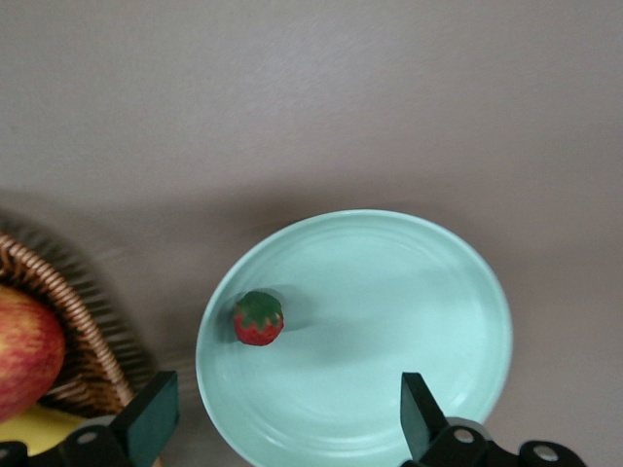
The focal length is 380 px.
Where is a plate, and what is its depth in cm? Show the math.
Location: (389, 292)
Edges: (198, 338), (512, 338)
Span in the image = 512 - 198 = 314 px
Real span ≈ 19.5 cm
Depth = focal length * real span / span in the image = 380 * 19.5 / 314 = 23.6 cm
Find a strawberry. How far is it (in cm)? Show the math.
Location: (259, 317)
Edges: (257, 290), (257, 345)
Span in the image = 345 - 290 = 55 px
Real span ≈ 3.5 cm
Depth = focal length * real span / span in the image = 380 * 3.5 / 55 = 24.2 cm
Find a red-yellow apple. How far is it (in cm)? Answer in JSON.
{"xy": [24, 345], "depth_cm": 18.8}
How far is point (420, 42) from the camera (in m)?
0.216
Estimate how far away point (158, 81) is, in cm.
21.1
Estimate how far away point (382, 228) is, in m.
0.230
